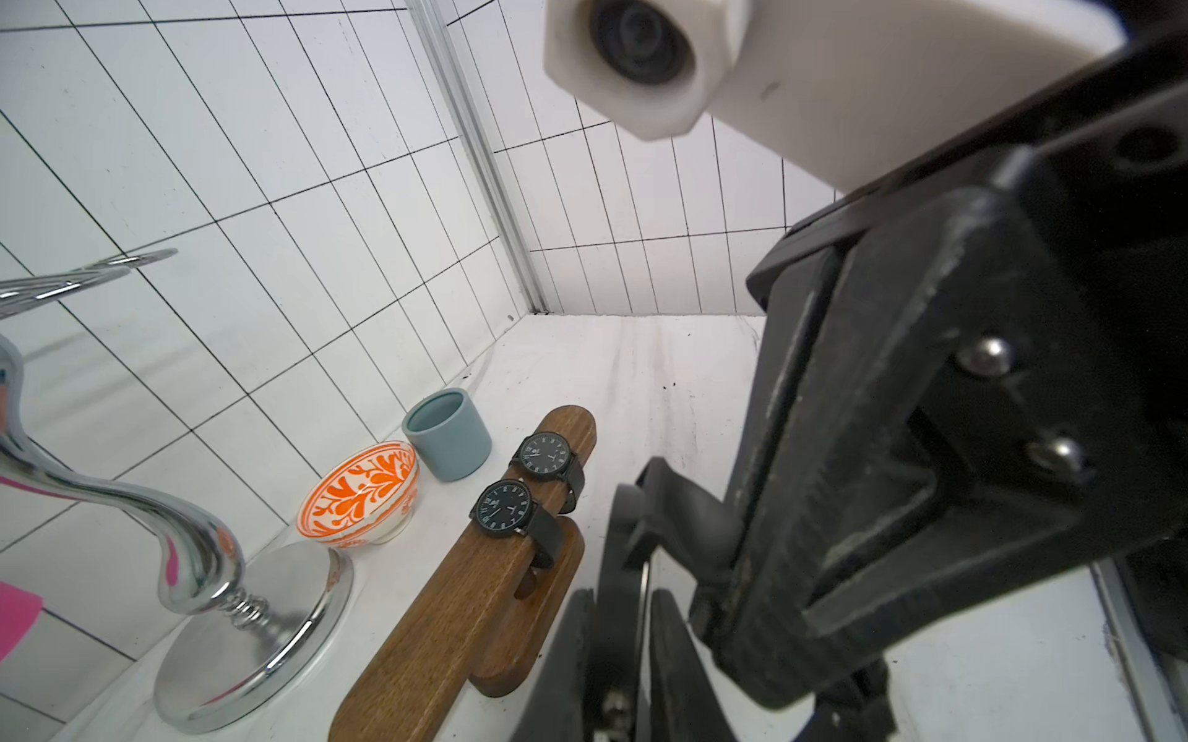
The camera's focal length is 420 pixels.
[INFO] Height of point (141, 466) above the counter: 5 inches
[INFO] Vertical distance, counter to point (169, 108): 15 inches
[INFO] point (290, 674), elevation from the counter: 0 inches
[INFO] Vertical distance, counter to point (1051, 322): 10 inches
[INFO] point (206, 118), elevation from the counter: 14 inches
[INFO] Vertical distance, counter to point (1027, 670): 0 inches
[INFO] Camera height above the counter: 12 inches
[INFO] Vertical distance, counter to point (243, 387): 5 inches
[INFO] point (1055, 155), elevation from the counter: 11 inches
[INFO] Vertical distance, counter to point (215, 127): 14 inches
